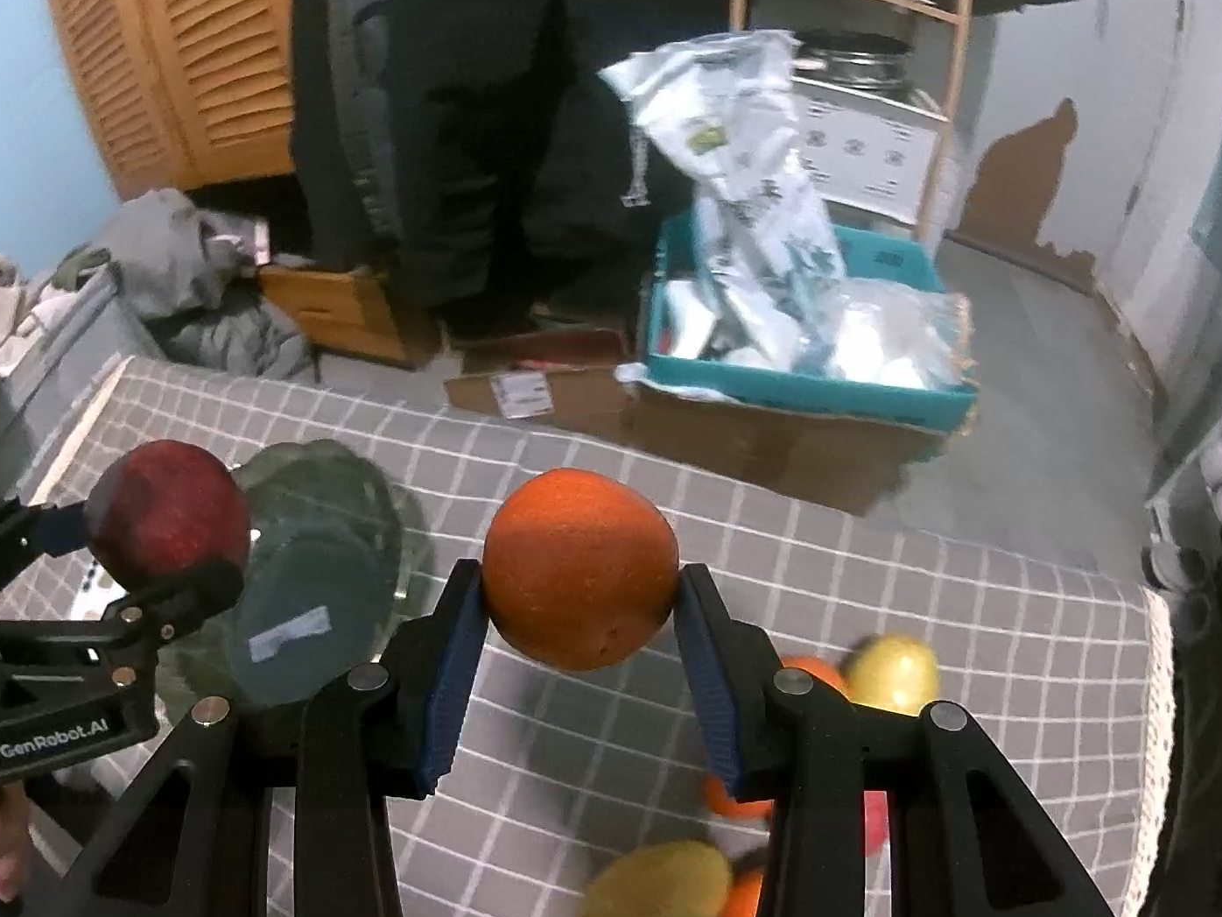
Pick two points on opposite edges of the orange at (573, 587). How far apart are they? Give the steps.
Actual span ~ 4.2 cm
Edges: (548, 664), (609, 479)
Span in the image = sqrt((609 - 548)**2 + (664 - 479)**2) = 195 px
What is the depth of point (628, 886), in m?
0.193
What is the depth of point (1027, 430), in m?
0.840
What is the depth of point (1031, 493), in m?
0.754
